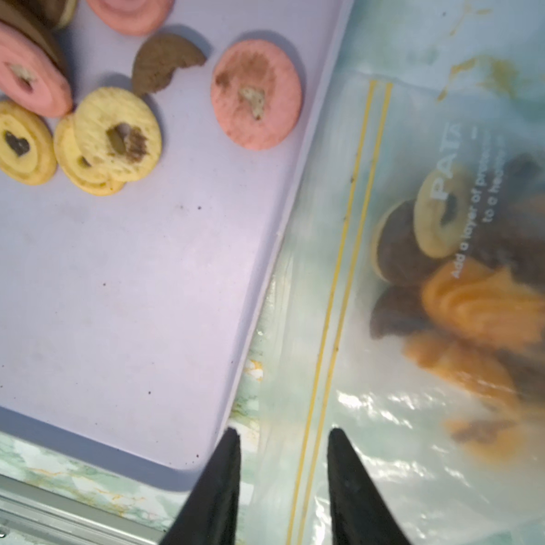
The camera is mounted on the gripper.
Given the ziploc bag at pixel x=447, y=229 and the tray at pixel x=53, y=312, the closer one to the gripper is the ziploc bag.
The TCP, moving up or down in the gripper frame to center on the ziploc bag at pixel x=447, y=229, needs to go 4.9 cm up.
